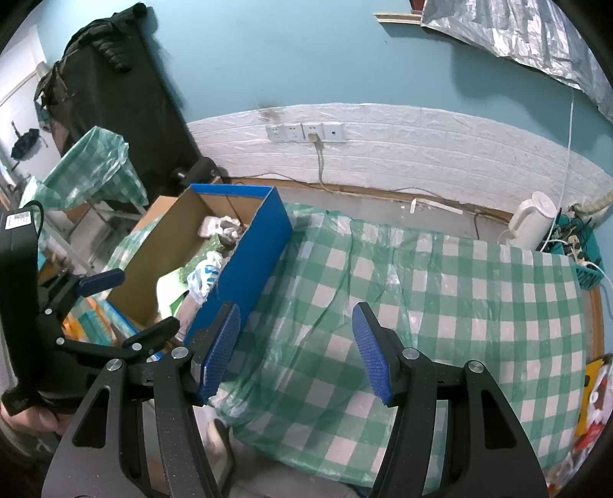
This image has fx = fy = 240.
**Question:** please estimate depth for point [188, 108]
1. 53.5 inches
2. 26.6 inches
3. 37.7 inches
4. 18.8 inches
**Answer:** 3

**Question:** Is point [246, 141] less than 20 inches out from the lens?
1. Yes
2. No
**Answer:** 2

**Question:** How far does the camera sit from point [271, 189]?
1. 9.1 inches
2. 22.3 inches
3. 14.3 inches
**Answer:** 3

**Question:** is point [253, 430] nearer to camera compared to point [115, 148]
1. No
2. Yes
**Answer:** 2

